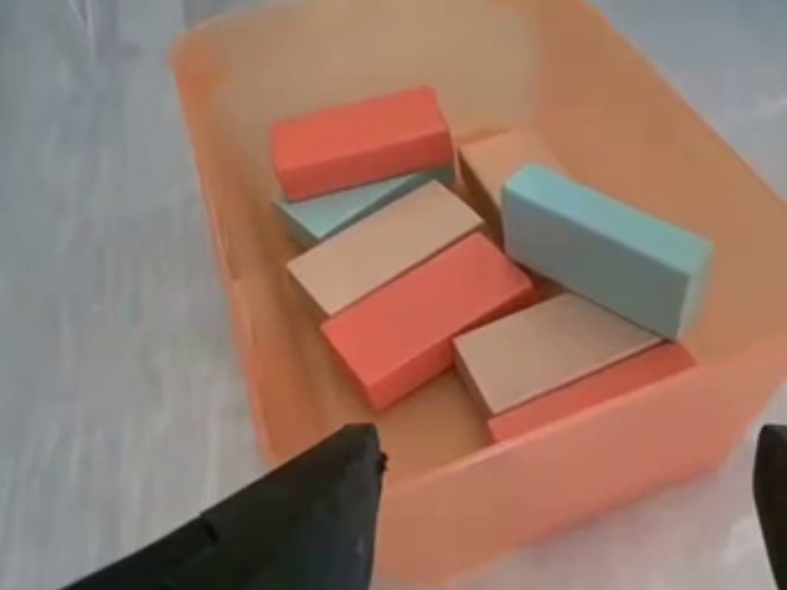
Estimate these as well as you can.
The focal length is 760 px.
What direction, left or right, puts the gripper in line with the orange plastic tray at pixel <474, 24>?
left

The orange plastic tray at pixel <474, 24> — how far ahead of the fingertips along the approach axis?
approx. 19.4 centimeters

